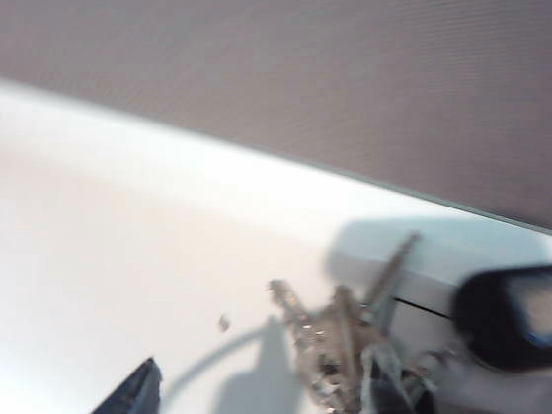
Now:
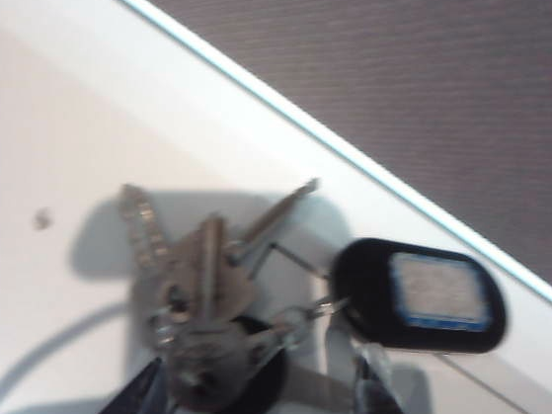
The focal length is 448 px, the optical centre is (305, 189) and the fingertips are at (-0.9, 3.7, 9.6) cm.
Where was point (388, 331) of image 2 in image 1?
[520, 357]
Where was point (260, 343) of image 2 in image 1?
[406, 386]
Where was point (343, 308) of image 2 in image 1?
[471, 345]
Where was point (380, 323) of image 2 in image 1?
[510, 351]
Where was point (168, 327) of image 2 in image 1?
[326, 389]
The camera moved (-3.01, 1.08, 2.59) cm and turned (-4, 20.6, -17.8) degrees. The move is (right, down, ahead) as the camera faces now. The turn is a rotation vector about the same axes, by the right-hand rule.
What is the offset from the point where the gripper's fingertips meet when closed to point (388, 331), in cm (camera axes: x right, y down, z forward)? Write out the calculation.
Same point in image 1: (520, 357)
Lens distortion: small
With the camera's turn undone = (520, 357) rotated by (4, -20.6, 17.8) degrees = (295, 339)
Parallax in x = 295 − 388 = -93 px
Pixels from centre = 295 − 305 = -10 px
Depth = (focal length × move right − pixels from centre × move ahead) ÷ parallax = (448 × (-3.01) − (-10) × 2.59) ÷ (-93) = (-1348.48 − (-25.9)) ÷ (-93) = -1322.58 ÷ (-93) = 14.2 cm
Right of the camera = (x − centre x) × depth ÷ focal length = (388 − 305) × 14.2 ÷ 448 = 2.6 cm
Down from the camera = (y − centre y) × depth ÷ focal length = (331 − 189) × 14.2 ÷ 448 = 4.5 cm
From the fingertips = (right, down, depth) − fingertips = (2.6, 4.5, 14.2) − (-0.9, 3.7, 9.6) = (3.5, 0.8, 4.6) cm
Between the fingers? no
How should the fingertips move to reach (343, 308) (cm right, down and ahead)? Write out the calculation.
Same point in image 1: (471, 345)
Lens distortion: small
With the camera's turn undone = (471, 345) rotated by (4, -20.6, 17.8) degrees = (257, 321)
Parallax in x = 257 − 343 = -86 px
Pixels from centre = 257 − 305 = -48 px
Depth = (focal length × move right − pixels from centre × move ahead) ÷ parallax = (448 × (-3.01) − (-48) × 2.59) ÷ (-86) = (-1348.48 − (-124.32)) ÷ (-86) = -1224.16 ÷ (-86) = 14.2 cm
Right of the camera = (x − centre x) × depth ÷ focal length = (343 − 305) × 14.2 ÷ 448 = 1.2 cm
Down from the camera = (y − centre y) × depth ÷ focal length = (308 − 189) × 14.2 ÷ 448 = 3.8 cm
From the fingertips = (right, down, depth) − fingertips = (1.2, 3.8, 14.2) − (-0.9, 3.7, 9.6) = (2.1, 0.1, 4.6) cm
Between the fingers? no
